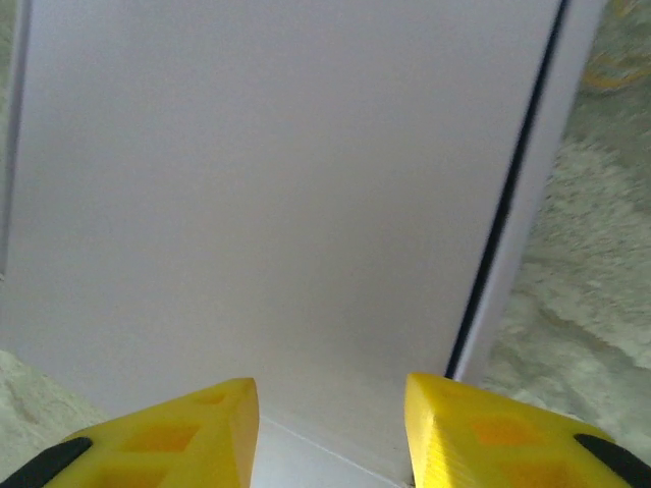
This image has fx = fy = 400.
From the viewpoint of this photo, the surface at (x=121, y=134) is 14 centimetres away.
Measured in 3D, the distance from the surface at (x=328, y=434) to the surface at (x=53, y=272) is 13 centimetres.
The distance from the camera to the surface at (x=271, y=324) is 13 centimetres.
